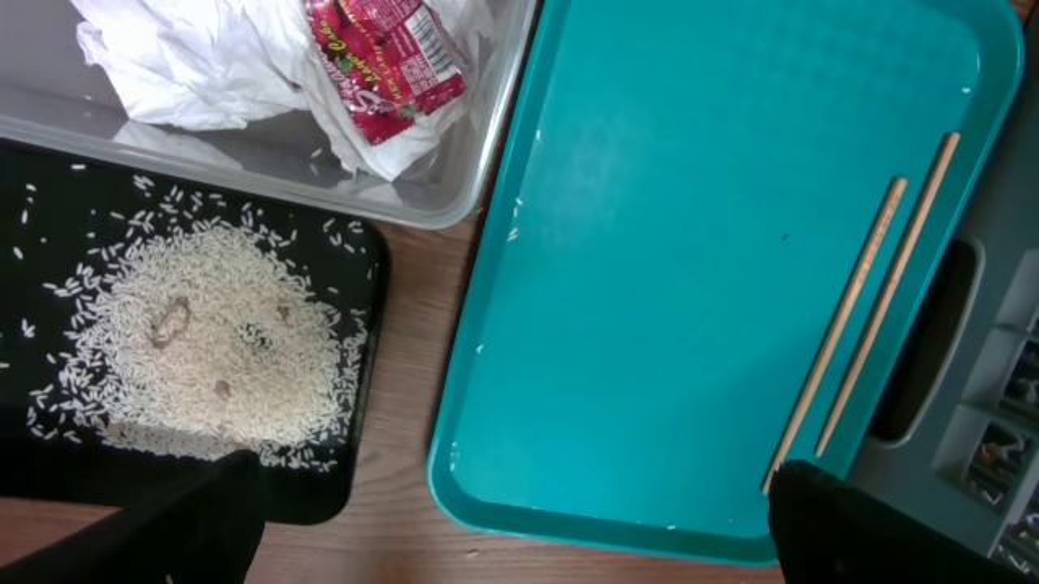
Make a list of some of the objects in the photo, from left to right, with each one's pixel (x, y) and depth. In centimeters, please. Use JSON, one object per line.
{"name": "clear plastic bin", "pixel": [49, 98], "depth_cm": 26.8}
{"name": "black tray", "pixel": [54, 206], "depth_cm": 28.2}
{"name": "white crumpled tissue", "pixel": [182, 64], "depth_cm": 25.6}
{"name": "white rice pile", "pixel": [203, 343], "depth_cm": 30.9}
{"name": "red snack wrapper", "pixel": [390, 62], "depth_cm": 25.9}
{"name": "teal plastic tray", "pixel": [687, 197], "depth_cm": 33.2}
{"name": "wooden chopstick", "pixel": [861, 271], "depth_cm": 36.0}
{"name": "wooden chopstick", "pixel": [952, 140], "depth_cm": 34.5}
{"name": "gray plastic case", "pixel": [965, 464], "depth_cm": 33.3}

